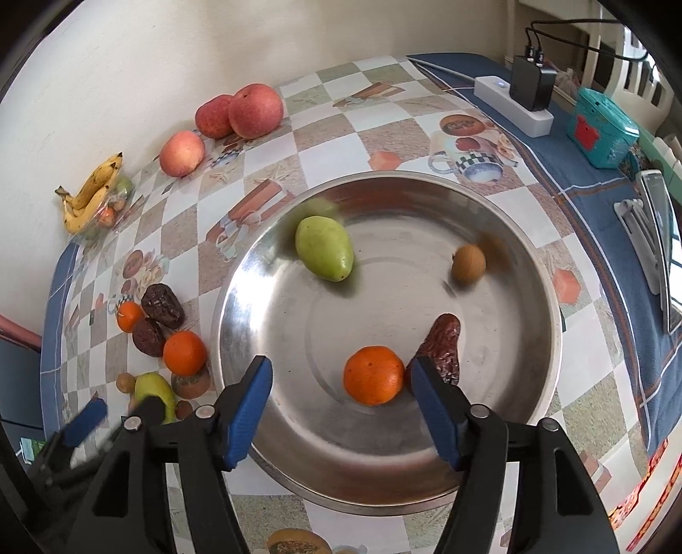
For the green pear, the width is 41 millimeters.
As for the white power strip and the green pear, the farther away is the white power strip.
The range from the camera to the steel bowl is 148 millimeters.
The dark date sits 140 millimeters from the camera.
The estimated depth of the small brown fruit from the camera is 159 millimeters.
